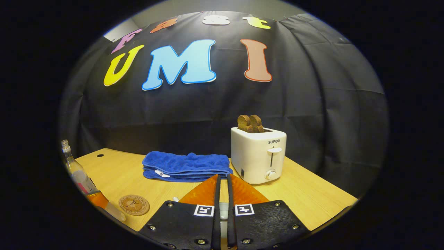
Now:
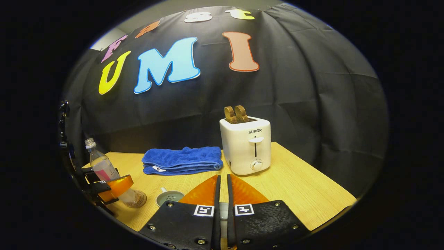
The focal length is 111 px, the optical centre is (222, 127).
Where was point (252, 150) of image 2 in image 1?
[268, 160]
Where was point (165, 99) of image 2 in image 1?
[175, 100]
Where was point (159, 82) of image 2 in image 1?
[170, 81]
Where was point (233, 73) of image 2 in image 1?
[247, 82]
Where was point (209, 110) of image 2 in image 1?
[220, 117]
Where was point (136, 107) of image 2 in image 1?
[142, 104]
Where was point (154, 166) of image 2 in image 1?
[156, 171]
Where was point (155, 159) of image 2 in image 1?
[157, 163]
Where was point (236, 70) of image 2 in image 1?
[250, 79]
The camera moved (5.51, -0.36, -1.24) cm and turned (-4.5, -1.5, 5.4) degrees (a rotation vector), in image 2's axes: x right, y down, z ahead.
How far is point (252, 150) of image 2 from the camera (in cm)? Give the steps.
In image 1: (268, 160)
Lens distortion: too large to triangulate
Depth by eye ≈ 27.0 cm
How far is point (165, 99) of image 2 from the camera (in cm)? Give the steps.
In image 1: (175, 100)
Lens distortion: too large to triangulate
Depth by eye ≈ 44.5 cm
